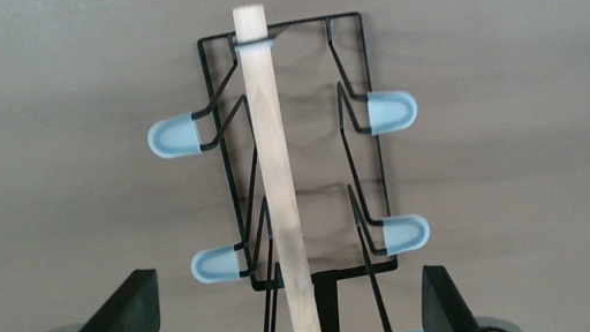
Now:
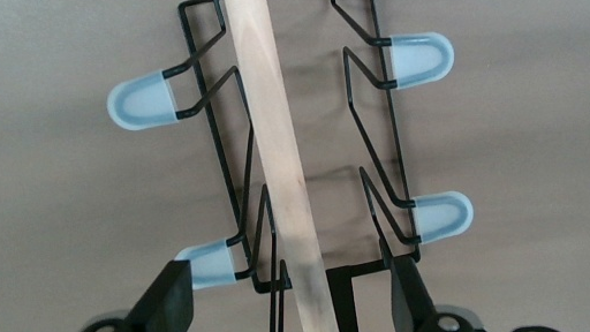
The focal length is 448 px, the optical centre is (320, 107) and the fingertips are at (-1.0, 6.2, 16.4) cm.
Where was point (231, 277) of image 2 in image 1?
[236, 274]
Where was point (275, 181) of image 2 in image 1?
[276, 211]
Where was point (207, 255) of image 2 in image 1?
[218, 256]
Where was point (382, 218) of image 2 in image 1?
[362, 231]
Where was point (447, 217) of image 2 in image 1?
[409, 235]
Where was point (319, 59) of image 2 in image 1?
[317, 90]
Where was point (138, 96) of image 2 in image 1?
[172, 132]
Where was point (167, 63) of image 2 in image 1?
[191, 101]
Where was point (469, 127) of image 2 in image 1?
[444, 154]
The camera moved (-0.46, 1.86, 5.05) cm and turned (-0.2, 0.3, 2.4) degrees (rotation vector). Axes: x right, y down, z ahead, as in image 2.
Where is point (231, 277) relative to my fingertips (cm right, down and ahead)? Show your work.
In image 1: (236, 274)
Lens distortion: small
Without the rotation = (236, 274) rotated by (0.2, -0.3, -2.4) degrees = (241, 276)
Parallax in x = 241 - 231 = 10 px
Pixels from centre = 241 - 320 = -79 px
Depth = (focal length · move right - pixels from centre · move ahead) / parallax = (448 · (-0.46) - (-79) · 5.05) / 10 = (-206.08 - (-398.95)) / 10 = 192.87 / 10 = 19.3 cm
Right of the camera = (x - centre x) · depth / focal length = (231 - 320) · 19.3 / 448 = -3.8 cm
Down from the camera = (y - centre y) · depth / focal length = (277 - 107) · 19.3 / 448 = 7.3 cm
From the fingertips = (right, down, depth) - fingertips = (-3.8, 7.3, 19.3) - (-1.0, 6.2, 16.4) = (-2.8, 1.1, 2.9) cm
Between the fingers? no
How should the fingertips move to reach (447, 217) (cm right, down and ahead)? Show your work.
In image 1: (409, 235)
Lens distortion: small
Without the rotation = (409, 235) rotated by (0.2, -0.3, -2.4) degrees = (412, 229)
Parallax in x = 412 - 447 = -35 px
Pixels from centre = 412 - 320 = 92 px
Depth = (focal length · move right - pixels from centre · move ahead) / parallax = (448 · (-0.46) - 92 · 5.05) / (-35) = (-206.08 - 464.6) / (-35) = -670.68 / (-35) = 19.2 cm
Right of the camera = (x - centre x) · depth / focal length = (447 - 320) · 19.2 / 448 = 5.4 cm
Down from the camera = (y - centre y) · depth / focal length = (217 - 107) · 19.2 / 448 = 4.7 cm
From the fingertips = (right, down, depth) - fingertips = (5.4, 4.7, 19.2) - (-1.0, 6.2, 16.4) = (6.4, -1.5, 2.8) cm
Between the fingers? no
